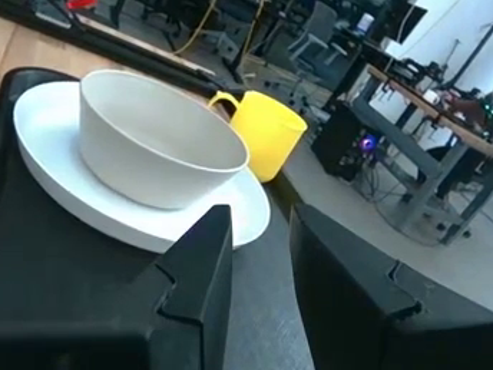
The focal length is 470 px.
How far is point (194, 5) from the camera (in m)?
4.190
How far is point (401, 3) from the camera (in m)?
3.577
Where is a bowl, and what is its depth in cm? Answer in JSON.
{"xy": [176, 144], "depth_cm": 50.5}
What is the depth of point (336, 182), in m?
3.353
